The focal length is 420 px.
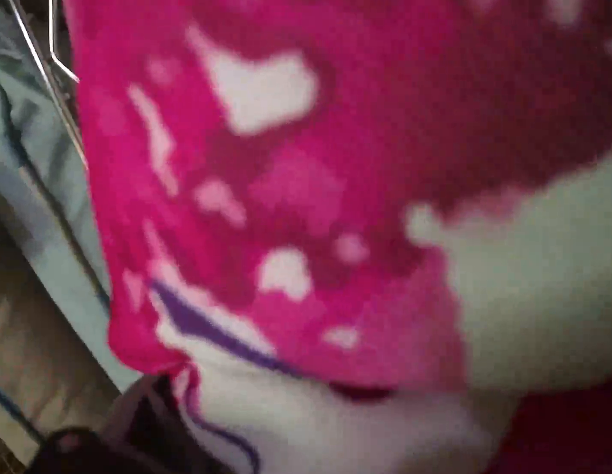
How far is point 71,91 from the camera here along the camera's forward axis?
164 millimetres

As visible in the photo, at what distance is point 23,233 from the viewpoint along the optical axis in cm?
22.0

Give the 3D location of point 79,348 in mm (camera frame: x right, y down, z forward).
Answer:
(-146, 73, 249)

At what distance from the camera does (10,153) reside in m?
0.195

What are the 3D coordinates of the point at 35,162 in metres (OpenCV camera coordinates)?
(-0.142, -0.041, 0.200)

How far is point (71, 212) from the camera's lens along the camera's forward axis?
0.688ft

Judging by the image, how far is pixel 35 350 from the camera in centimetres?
23.0

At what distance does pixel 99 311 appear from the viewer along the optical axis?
23.1 centimetres

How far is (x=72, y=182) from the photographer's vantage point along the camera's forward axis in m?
0.203

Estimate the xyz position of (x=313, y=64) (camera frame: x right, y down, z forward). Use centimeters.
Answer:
(0.1, -2.1, 5.0)

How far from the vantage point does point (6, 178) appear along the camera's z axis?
20.6 cm

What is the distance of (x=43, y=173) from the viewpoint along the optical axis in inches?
7.96
